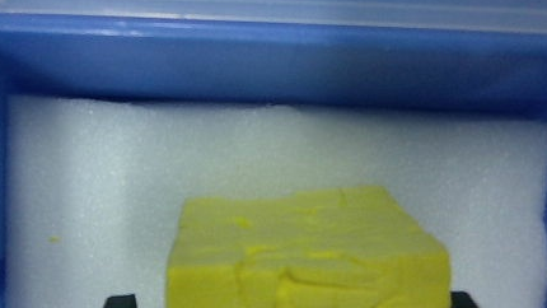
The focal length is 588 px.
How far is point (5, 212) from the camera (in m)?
0.181
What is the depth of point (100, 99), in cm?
18.6
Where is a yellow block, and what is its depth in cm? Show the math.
Location: (312, 297)
Edge pixels: (166, 298), (450, 298)
Apparent size = 450 - 166 = 284 px
Actual size ~ 5.9 cm
Depth = focal length * actual size / apparent size = 588 * 5.9 / 284 = 12.2 cm
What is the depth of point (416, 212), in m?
0.181
